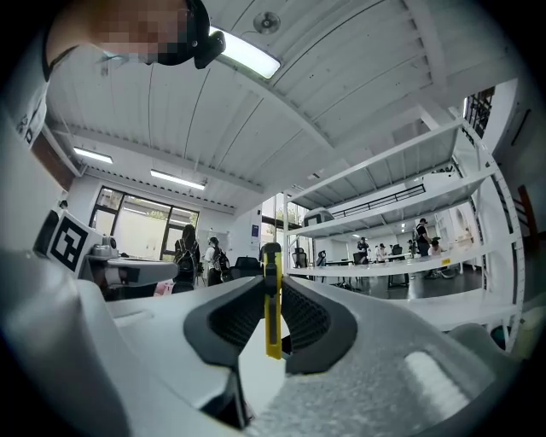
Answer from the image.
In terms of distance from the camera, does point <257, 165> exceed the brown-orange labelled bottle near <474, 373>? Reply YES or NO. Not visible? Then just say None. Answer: None
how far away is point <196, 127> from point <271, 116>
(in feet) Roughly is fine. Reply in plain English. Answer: The distance is about 4ft.
